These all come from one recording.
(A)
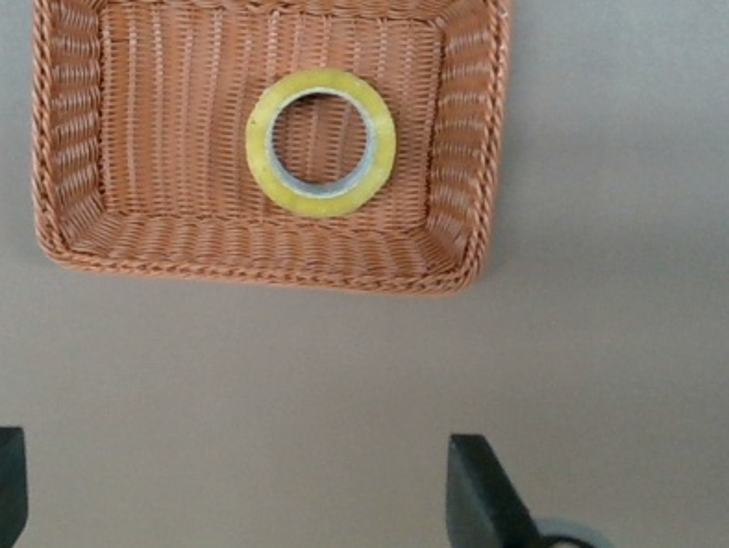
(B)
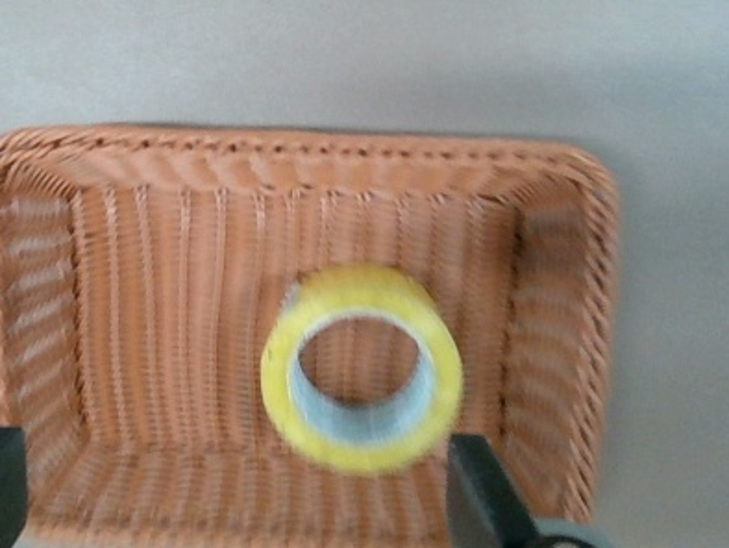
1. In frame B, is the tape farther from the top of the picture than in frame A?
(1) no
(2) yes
(2) yes
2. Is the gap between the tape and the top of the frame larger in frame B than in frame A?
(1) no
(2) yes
(2) yes
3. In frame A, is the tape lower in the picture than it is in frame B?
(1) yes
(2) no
(2) no
